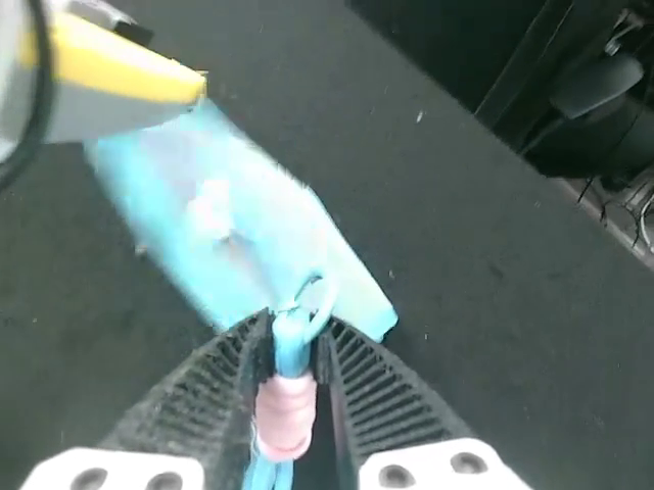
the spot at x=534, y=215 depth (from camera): 41.2 centimeters
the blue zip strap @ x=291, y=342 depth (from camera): 12.6 centimeters
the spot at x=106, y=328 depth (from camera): 29.0 centimeters
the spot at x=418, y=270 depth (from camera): 36.0 centimeters
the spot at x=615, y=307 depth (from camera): 38.3 centimeters
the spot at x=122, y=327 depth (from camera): 29.3 centimeters
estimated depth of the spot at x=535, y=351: 34.9 centimeters
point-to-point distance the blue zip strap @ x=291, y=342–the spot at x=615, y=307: 36.0 centimeters
